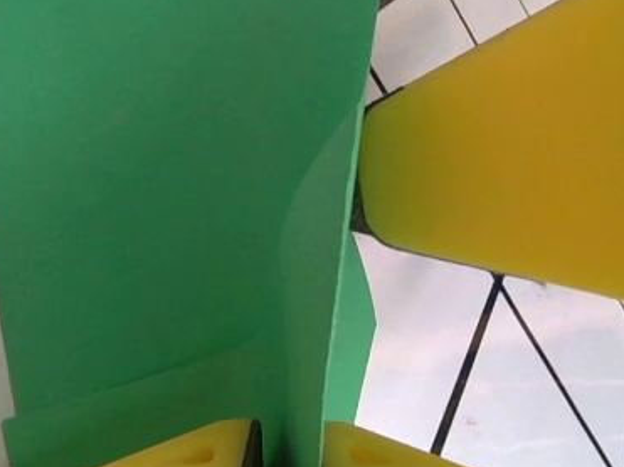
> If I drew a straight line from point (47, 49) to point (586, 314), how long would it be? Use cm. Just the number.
24.5
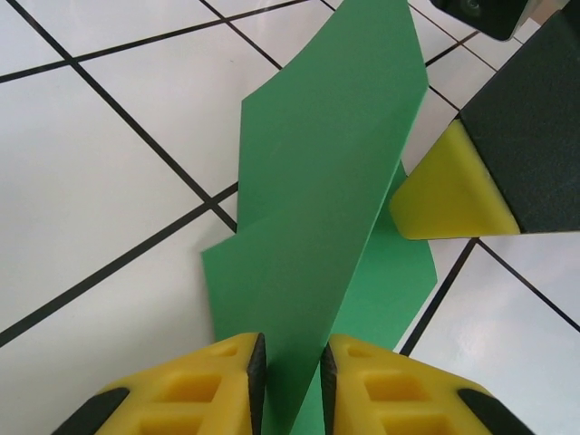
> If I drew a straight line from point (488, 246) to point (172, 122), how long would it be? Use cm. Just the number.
17.6
